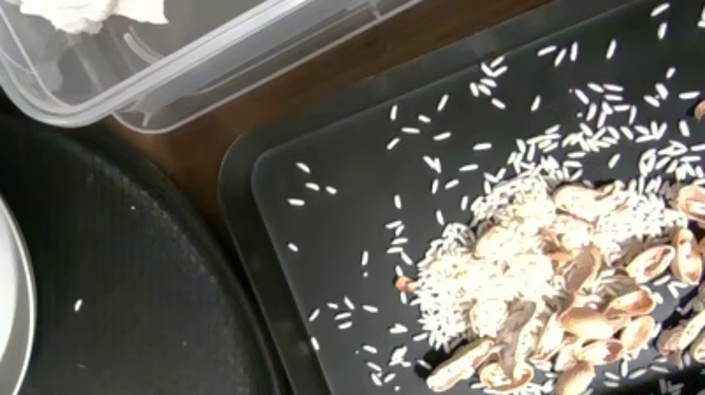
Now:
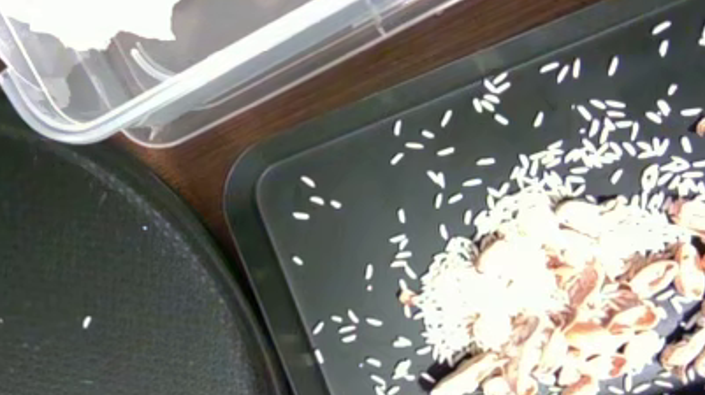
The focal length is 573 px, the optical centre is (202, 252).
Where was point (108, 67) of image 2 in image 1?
[99, 51]
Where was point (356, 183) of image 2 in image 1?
[351, 169]
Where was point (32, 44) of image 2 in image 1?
[22, 26]
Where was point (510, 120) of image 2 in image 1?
[507, 104]
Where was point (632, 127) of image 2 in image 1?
[629, 111]
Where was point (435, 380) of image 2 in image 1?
[431, 366]
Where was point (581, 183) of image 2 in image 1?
[578, 167]
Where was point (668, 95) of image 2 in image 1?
[667, 78]
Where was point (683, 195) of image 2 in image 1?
[680, 179]
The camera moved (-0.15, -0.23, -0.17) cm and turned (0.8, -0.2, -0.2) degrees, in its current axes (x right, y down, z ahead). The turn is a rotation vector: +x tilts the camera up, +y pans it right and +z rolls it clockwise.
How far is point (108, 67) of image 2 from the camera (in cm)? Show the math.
Match in image 1: (99, 51)
Lens distortion: small
Without the rotation = (99, 51) rotated by (-0.8, 0.2, 0.2) degrees = (102, 60)
Disparity in y = 60 - 67 = -7 px, too small to triangulate
Estimated depth ≈ 25.2 cm
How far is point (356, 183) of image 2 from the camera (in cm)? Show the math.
Match in image 1: (351, 169)
Lens distortion: small
Without the rotation = (351, 169) rotated by (-0.8, 0.2, 0.2) degrees = (353, 178)
Disparity in y = 178 - 183 = -5 px, too small to triangulate
Estimated depth ≈ 24.8 cm
